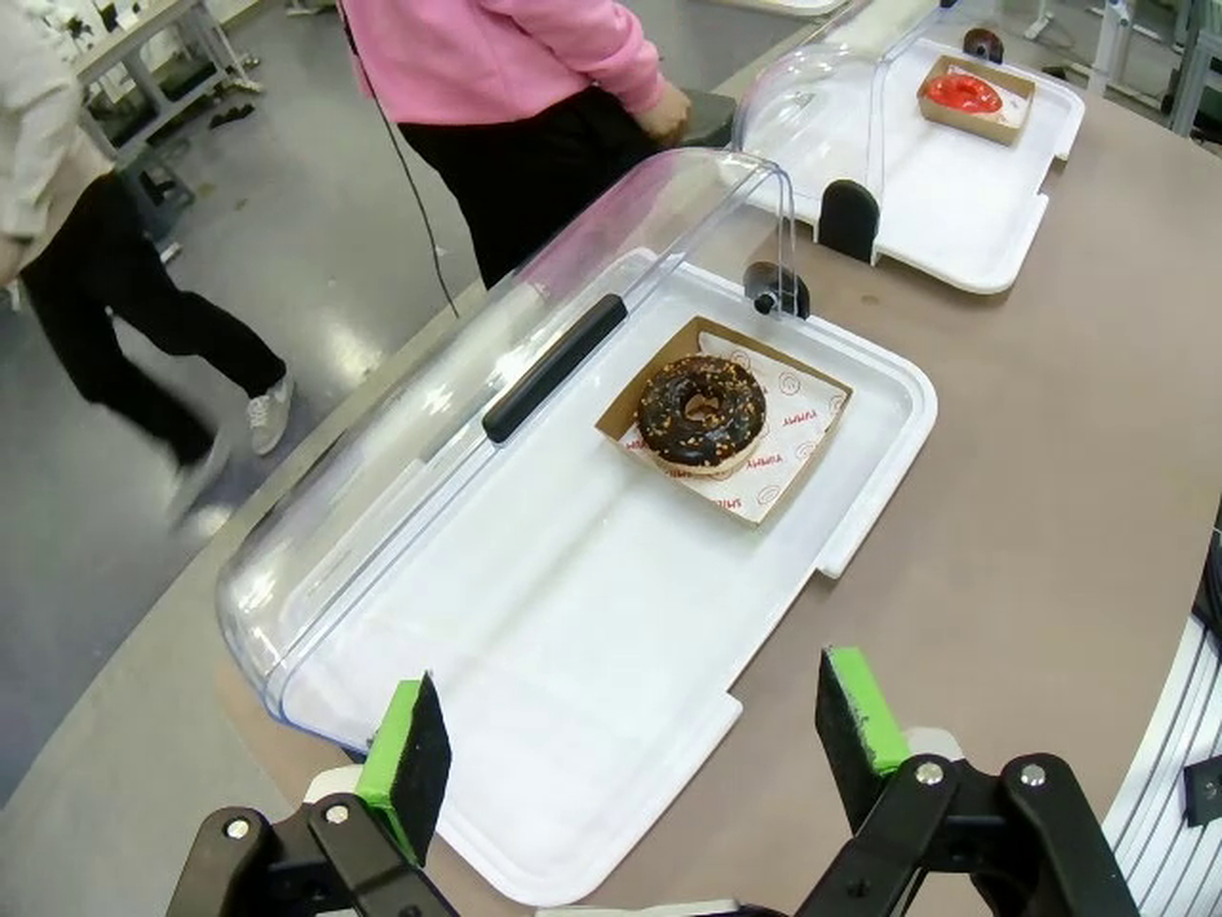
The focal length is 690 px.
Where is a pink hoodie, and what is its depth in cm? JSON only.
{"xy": [447, 62], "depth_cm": 64.0}
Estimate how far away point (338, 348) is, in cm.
204.1
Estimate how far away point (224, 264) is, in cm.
245.6
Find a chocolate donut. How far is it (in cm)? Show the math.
Position in the image: (701, 409)
Opposite edges: (644, 393), (759, 434)
Apparent span = sqrt((759 - 644)**2 + (434 - 393)**2) = 122 px
Physical span ~ 8.9 cm
Distance = focal length * physical span / apparent span = 690 * 8.9 / 122 = 50.3 cm
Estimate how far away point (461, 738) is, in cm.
42.6
